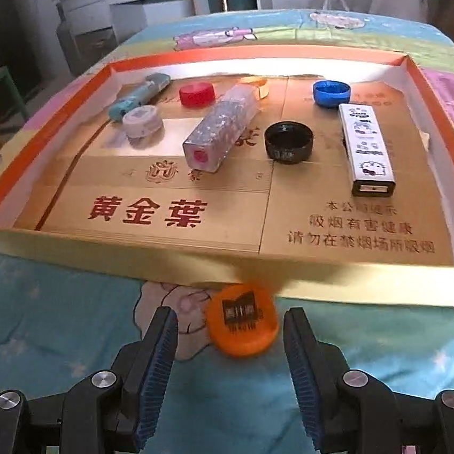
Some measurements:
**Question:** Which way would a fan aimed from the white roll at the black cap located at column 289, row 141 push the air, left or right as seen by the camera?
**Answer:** right

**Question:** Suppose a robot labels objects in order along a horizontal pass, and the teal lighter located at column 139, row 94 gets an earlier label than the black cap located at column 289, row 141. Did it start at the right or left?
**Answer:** left

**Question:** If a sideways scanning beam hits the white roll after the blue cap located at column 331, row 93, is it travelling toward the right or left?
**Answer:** left

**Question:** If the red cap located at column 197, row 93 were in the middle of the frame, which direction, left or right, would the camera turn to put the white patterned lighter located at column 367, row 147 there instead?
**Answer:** right

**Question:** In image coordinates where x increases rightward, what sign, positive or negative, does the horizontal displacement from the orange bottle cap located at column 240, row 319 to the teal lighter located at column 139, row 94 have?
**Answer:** negative

